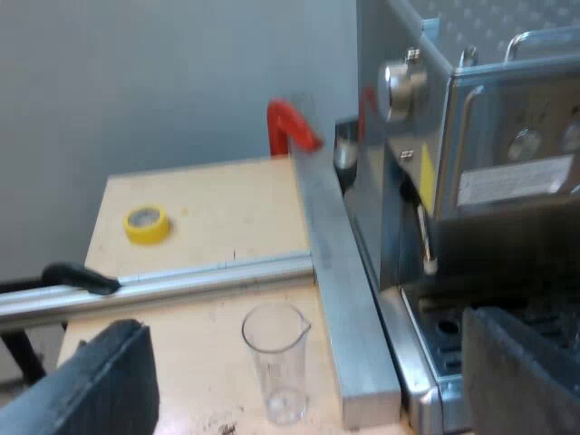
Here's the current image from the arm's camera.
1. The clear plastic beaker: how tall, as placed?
0.114 metres
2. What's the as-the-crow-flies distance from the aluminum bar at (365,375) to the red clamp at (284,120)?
0.421 metres
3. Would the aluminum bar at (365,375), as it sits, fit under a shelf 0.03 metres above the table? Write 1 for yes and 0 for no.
0
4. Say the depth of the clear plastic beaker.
0.479 metres
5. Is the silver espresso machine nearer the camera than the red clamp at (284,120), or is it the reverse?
the silver espresso machine
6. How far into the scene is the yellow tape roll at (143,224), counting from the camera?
0.704 metres
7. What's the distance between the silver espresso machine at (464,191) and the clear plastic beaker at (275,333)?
0.220 metres
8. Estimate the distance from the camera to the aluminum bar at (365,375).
0.475 metres
